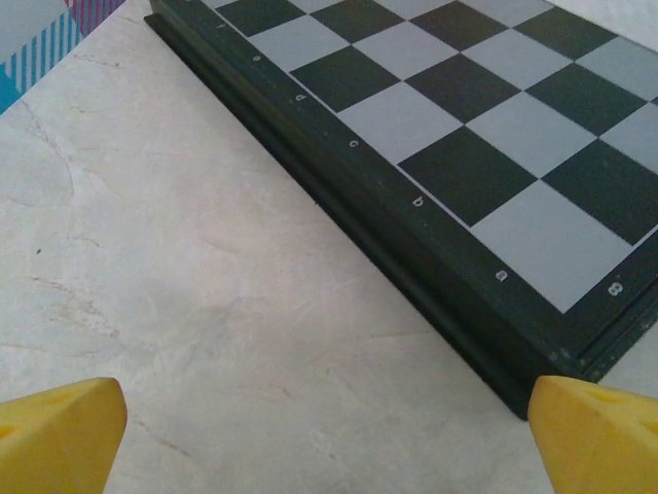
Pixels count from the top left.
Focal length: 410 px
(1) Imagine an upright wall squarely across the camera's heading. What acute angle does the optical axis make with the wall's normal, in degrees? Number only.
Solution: 56
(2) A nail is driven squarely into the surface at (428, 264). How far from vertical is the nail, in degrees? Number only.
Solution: 83
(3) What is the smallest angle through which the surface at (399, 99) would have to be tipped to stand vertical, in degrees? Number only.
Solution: 90
